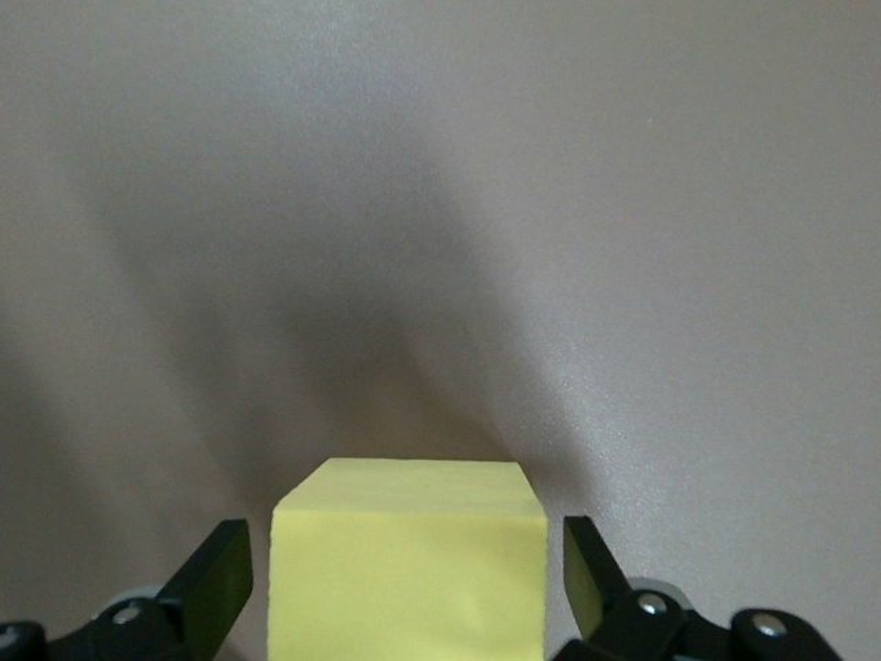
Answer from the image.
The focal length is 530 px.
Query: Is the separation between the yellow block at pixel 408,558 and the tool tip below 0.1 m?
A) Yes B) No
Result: A)
